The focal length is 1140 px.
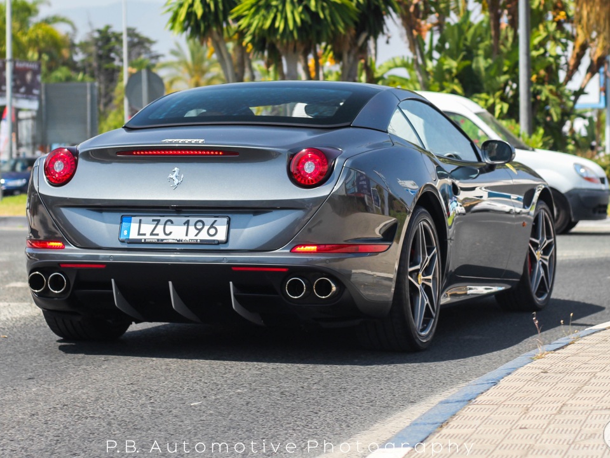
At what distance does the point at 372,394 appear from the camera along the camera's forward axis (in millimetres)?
4723

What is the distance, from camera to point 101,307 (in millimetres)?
5417

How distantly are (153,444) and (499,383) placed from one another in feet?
4.82

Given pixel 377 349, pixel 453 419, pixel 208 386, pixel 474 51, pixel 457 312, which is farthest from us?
pixel 474 51

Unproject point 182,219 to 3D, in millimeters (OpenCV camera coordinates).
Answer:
(-555, -42, 5130)

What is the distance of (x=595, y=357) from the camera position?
202 inches

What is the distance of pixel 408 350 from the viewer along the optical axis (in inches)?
224

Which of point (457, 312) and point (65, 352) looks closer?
point (65, 352)

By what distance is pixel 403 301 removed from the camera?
17.8 ft

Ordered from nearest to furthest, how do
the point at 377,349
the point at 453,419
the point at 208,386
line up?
the point at 453,419, the point at 208,386, the point at 377,349

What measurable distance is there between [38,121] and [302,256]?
29.9 m

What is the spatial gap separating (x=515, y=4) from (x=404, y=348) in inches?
952

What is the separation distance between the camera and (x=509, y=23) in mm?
29166

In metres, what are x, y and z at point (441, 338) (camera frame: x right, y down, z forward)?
(0.76, 0.61, 6.31)

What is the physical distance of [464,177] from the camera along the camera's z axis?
6.34m

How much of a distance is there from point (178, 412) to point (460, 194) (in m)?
2.44

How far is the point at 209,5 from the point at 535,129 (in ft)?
28.5

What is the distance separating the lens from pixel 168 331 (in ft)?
21.5

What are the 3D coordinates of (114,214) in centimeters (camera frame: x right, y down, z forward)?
(-88, -7, 525)

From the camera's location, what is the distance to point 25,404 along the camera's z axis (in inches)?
178

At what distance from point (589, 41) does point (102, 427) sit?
2311 cm

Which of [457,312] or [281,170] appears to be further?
[457,312]

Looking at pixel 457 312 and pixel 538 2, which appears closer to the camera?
pixel 457 312
